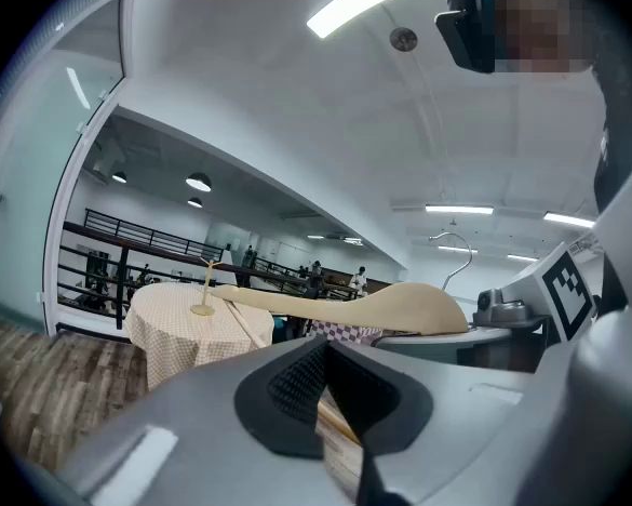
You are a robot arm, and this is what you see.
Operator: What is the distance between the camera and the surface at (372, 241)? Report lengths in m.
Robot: 3.829 m
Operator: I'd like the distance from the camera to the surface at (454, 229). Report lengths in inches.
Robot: 167.8 in
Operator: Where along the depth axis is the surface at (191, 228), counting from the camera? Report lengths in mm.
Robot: 6112 mm
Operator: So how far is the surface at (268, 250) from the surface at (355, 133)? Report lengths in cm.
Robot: 684.7 cm
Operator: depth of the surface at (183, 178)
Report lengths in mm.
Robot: 5209 mm
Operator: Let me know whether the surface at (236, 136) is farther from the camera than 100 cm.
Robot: yep
